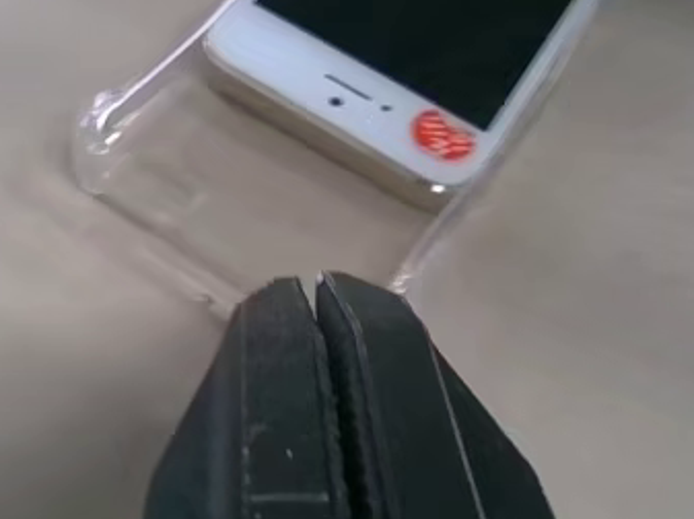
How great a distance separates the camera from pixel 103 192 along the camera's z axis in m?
0.121

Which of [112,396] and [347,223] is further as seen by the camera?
[347,223]

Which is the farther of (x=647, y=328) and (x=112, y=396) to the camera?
(x=647, y=328)

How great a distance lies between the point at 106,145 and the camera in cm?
12.6

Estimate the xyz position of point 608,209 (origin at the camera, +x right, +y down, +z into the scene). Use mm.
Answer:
(44, -9, 146)

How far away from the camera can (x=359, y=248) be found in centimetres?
12.9

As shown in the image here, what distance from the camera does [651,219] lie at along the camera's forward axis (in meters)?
0.147

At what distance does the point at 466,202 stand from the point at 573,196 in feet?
0.067

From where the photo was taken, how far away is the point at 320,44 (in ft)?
0.460

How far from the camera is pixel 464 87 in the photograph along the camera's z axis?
144mm

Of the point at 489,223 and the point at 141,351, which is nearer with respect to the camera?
the point at 141,351

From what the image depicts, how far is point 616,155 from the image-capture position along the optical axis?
154 millimetres

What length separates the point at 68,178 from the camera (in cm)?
12.0

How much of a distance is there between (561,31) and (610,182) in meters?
0.031

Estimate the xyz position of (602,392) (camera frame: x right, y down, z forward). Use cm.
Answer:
(3.6, 1.9, 12.3)

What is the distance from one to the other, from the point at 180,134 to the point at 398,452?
83mm
